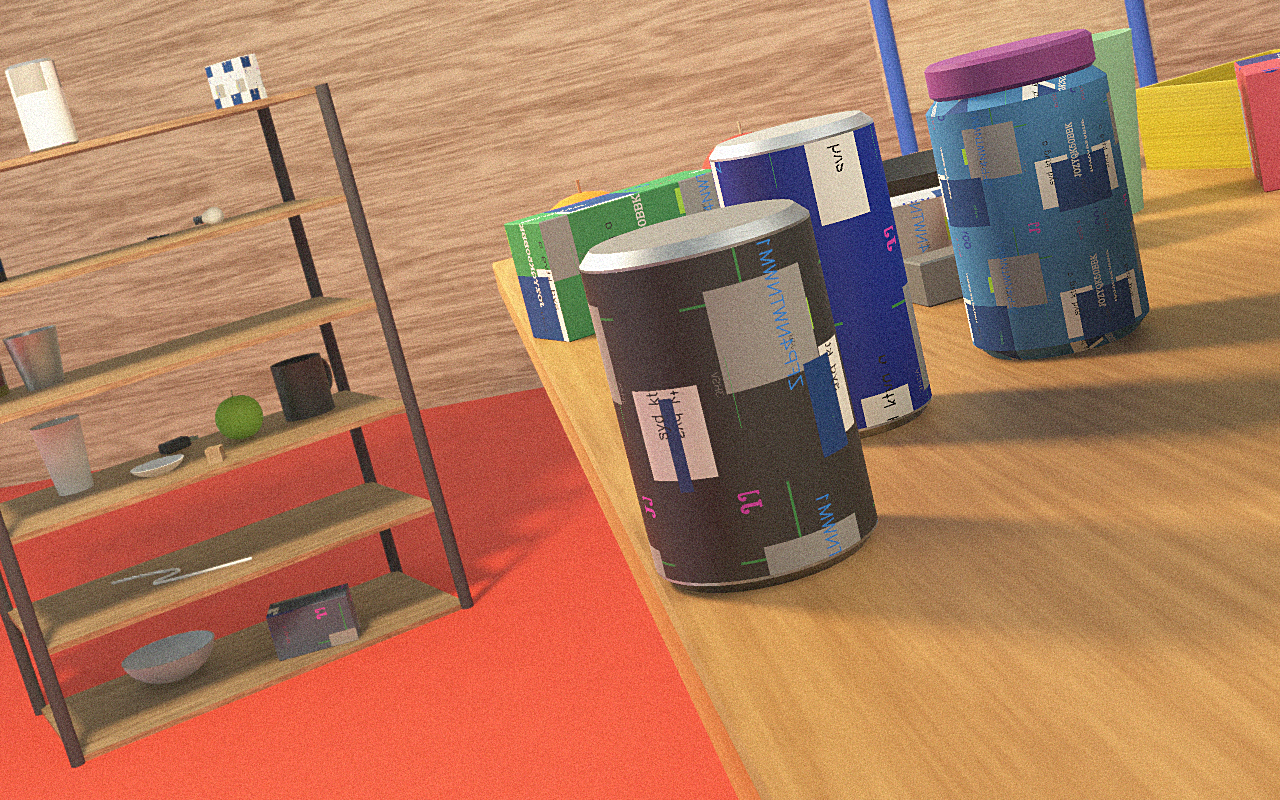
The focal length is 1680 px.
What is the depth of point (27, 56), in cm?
435.1
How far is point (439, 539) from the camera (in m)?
3.037
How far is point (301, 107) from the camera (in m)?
4.188
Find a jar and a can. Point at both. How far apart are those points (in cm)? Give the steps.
Jar: pixel (1036, 197), depth ≈ 68.9 cm
Can: pixel (731, 396), depth ≈ 49.9 cm
Difference across the image ≈ 15.8 cm
Depth difference = 68.9 - 49.9 = 19.0 cm
Total distance = sqrt(difference across the image^2 + depth difference^2) = sqrt(15.8^2 + 19.0^2) = 24.7 cm
